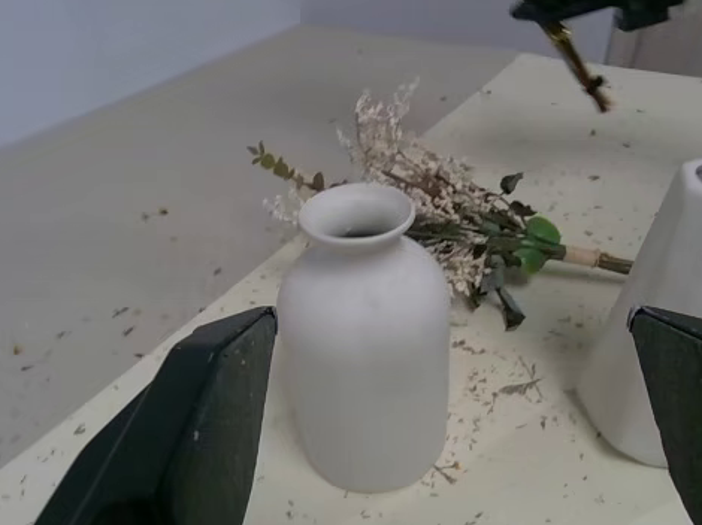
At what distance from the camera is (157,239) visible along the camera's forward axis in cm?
47.9

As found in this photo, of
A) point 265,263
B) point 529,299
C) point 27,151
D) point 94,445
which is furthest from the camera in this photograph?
point 27,151

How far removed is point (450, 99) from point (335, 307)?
51.6 centimetres

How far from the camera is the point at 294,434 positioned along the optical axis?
0.310 metres

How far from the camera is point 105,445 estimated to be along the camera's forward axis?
0.066 metres

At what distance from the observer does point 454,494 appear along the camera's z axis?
0.274m

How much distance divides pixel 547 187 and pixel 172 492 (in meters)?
0.489

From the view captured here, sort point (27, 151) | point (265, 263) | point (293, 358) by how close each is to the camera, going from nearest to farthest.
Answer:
point (293, 358), point (265, 263), point (27, 151)

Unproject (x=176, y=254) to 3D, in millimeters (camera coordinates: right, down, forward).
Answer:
(-132, -6, 459)

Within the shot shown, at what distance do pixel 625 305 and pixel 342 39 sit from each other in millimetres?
749

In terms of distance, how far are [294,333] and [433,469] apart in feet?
0.366

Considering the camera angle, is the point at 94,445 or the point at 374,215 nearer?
the point at 94,445

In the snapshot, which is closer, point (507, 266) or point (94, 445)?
point (94, 445)

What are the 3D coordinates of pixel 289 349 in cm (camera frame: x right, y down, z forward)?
(-2.5, 3.7, 24.6)

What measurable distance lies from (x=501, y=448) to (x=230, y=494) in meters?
0.243

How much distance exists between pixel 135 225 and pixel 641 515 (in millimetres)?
420

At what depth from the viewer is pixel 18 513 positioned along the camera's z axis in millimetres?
289

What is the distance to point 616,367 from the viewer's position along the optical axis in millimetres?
265

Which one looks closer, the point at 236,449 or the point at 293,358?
the point at 236,449

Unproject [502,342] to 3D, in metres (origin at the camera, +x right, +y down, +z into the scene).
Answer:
(0.094, 0.050, 0.354)

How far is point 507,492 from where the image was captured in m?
0.272

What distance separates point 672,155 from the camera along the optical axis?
536 millimetres

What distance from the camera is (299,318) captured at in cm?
23.4
